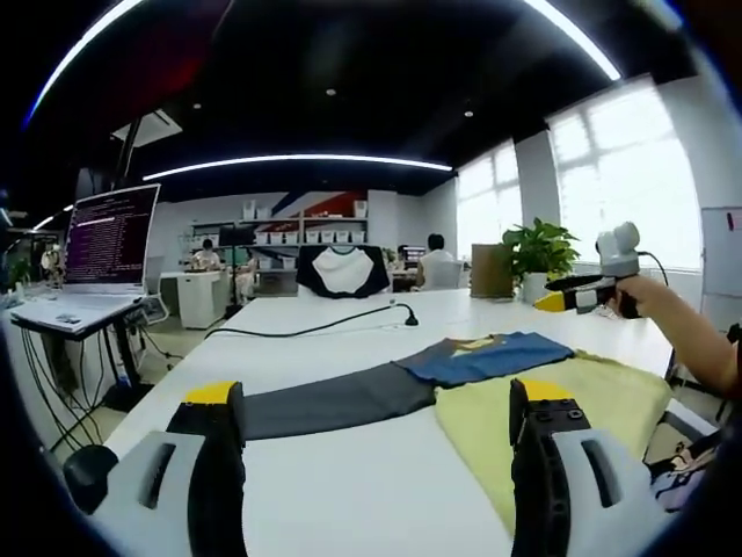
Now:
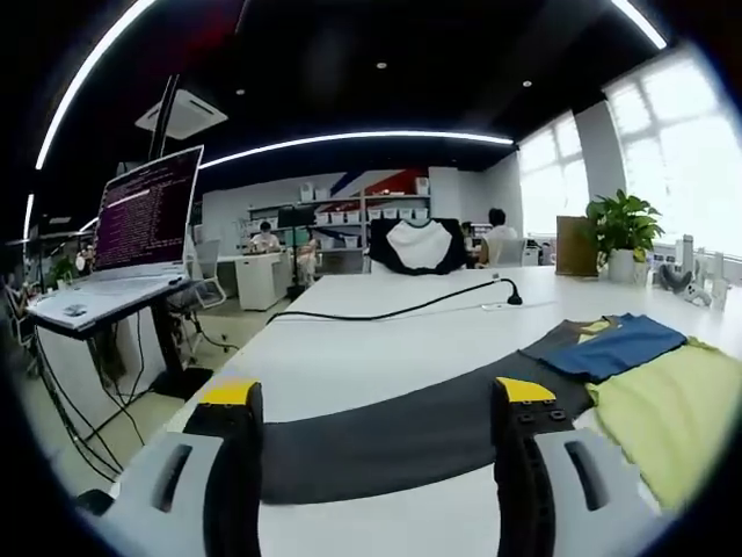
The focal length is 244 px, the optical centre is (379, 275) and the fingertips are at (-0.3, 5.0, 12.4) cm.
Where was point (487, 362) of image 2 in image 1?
[362, 369]
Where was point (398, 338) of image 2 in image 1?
[304, 351]
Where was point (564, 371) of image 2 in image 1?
[420, 378]
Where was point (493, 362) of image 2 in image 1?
[367, 369]
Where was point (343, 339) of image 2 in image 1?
[262, 352]
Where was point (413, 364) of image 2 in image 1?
[307, 368]
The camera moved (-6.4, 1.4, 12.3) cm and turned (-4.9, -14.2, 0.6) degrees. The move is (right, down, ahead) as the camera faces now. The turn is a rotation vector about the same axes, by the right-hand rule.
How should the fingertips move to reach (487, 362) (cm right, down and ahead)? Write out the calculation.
Match in image 1: (362, 369)
Lens distortion: too large to triangulate
Depth ≈ 27.1 cm
Right of the camera ≈ 13.5 cm
Down from the camera ≈ 10.9 cm
From the fingertips = (right, down, depth) - fingertips = (13.5, 10.9, 27.1) - (-0.3, 5.0, 12.4) = (13.8, 5.9, 14.7) cm
If I closed now, would that point be between the fingertips? no
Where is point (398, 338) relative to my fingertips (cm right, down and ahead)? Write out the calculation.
Match in image 1: (304, 351)
Lens distortion: too large to triangulate
Depth ≈ 37.3 cm
Right of the camera ≈ 2.9 cm
Down from the camera ≈ 9.8 cm
From the fingertips = (right, down, depth) - fingertips = (2.9, 9.8, 37.3) - (-0.3, 5.0, 12.4) = (3.2, 4.8, 24.9) cm
If I closed now, would that point be between the fingertips? no
